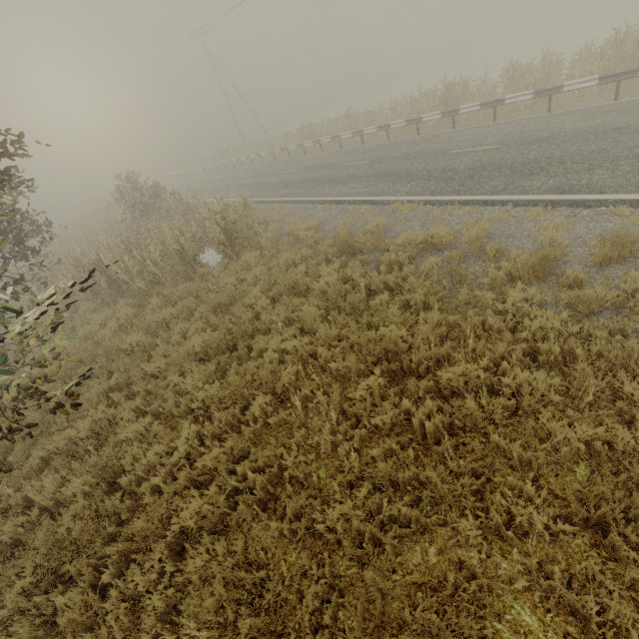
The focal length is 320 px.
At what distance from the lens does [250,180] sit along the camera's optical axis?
2231cm

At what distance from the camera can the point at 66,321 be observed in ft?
38.8

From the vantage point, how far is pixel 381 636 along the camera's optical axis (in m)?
2.79

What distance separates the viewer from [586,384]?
379cm

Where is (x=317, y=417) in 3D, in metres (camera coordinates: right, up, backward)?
(-0.04, -1.49, -4.83)

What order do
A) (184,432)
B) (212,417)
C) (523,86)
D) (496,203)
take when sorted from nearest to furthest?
1. (184,432)
2. (212,417)
3. (496,203)
4. (523,86)

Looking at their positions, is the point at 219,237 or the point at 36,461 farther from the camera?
the point at 219,237

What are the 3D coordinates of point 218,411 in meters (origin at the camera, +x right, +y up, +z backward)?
(-1.82, -1.66, -5.73)

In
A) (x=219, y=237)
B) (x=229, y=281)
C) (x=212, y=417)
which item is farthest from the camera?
(x=219, y=237)

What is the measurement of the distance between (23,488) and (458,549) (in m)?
7.06

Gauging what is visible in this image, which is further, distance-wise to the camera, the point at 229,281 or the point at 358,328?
the point at 229,281

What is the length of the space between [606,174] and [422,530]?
8480mm

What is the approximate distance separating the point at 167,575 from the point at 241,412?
2.31 meters

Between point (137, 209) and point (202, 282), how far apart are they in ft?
37.4

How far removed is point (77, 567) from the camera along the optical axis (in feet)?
13.4

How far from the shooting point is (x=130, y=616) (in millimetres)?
3518

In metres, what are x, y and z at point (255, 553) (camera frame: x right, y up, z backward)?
(-0.77, -2.79, -3.81)

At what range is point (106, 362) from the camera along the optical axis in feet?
28.3

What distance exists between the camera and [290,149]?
2452cm

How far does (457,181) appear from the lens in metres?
9.70

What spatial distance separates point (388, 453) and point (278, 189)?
16.1 meters

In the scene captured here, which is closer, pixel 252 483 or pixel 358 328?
pixel 252 483
